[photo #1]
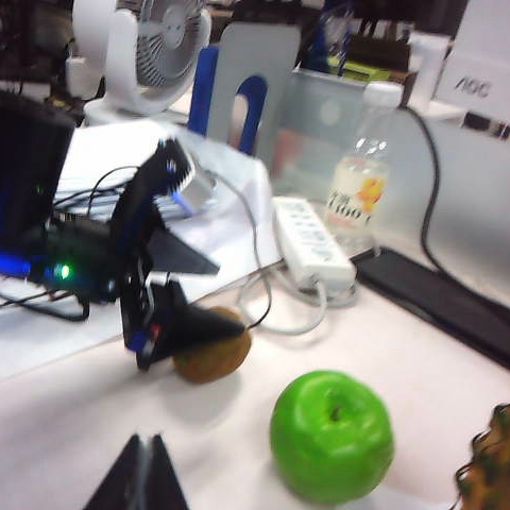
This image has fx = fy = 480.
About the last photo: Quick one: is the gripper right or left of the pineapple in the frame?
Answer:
Left.
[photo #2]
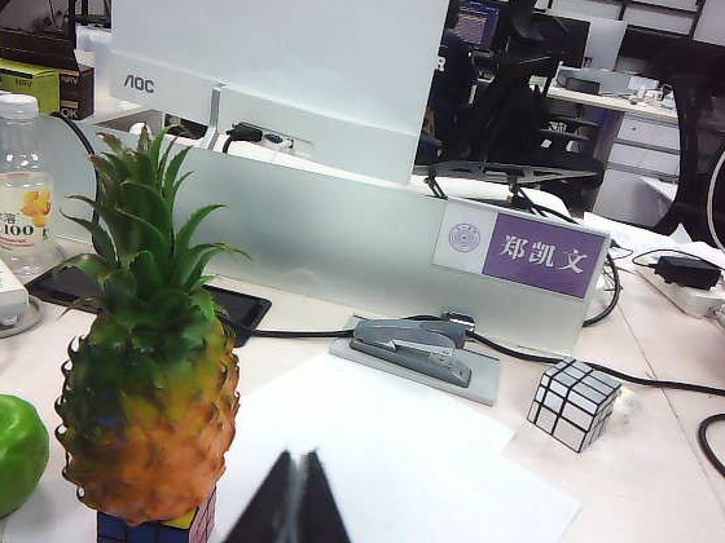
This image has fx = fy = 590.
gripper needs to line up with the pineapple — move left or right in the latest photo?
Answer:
Left.
